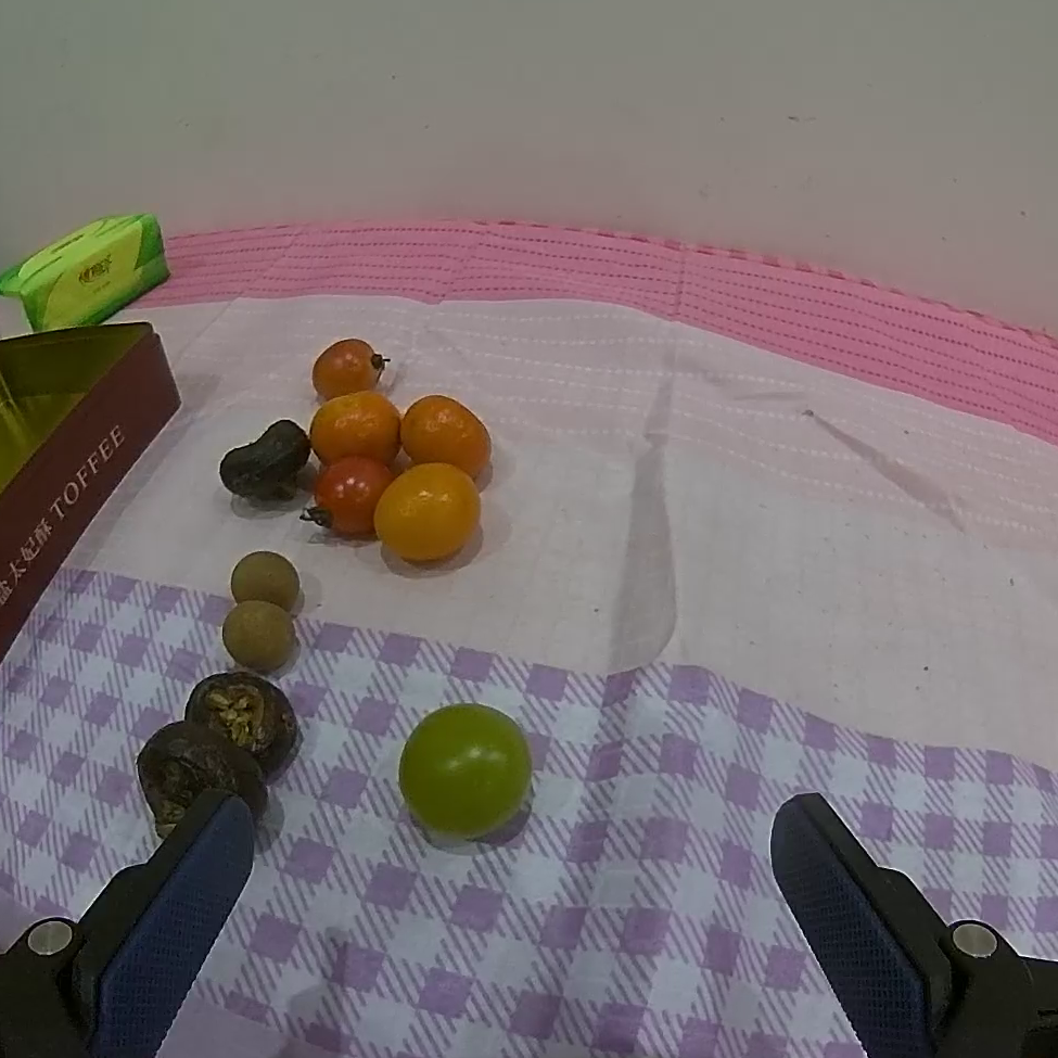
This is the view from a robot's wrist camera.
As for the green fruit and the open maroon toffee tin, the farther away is the open maroon toffee tin.
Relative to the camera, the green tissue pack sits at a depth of 15 in.
